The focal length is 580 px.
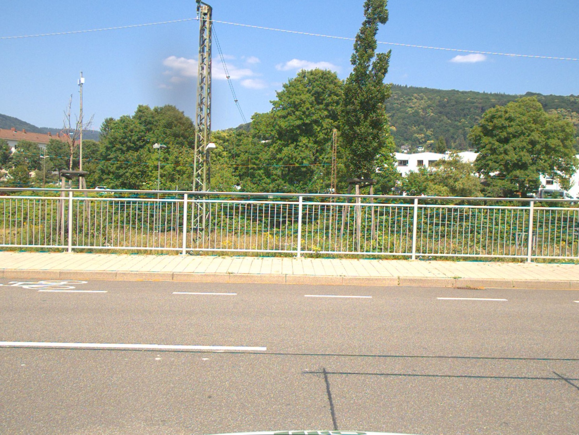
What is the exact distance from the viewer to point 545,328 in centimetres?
631

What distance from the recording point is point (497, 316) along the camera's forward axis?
23.0ft

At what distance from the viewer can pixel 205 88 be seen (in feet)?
88.0

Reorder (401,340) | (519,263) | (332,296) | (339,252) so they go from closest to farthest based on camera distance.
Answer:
(401,340) → (332,296) → (519,263) → (339,252)

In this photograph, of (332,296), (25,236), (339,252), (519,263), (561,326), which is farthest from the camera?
(25,236)

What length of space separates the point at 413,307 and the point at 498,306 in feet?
3.85

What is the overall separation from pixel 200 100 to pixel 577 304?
21899 mm

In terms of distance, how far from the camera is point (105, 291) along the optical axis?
8292mm

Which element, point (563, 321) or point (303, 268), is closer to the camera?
point (563, 321)

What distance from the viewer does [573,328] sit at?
6346 millimetres

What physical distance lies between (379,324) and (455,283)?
3.95 m

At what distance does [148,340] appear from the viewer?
5.50 m

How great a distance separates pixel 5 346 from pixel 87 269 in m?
5.16

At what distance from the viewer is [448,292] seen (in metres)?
8.82

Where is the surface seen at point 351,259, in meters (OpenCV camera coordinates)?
(1.23, 0.80, 11.56)

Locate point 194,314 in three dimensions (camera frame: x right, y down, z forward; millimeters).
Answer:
(-1100, 1069, 6754)

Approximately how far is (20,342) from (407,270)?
22.6ft

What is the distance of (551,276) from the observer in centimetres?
1029

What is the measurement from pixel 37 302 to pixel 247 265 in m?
4.13

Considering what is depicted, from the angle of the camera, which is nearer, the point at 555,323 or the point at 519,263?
the point at 555,323

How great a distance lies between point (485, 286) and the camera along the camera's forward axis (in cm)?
968

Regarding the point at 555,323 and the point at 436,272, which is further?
the point at 436,272

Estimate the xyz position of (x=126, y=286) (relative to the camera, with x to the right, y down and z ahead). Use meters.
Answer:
(-2.43, 0.98, 8.69)
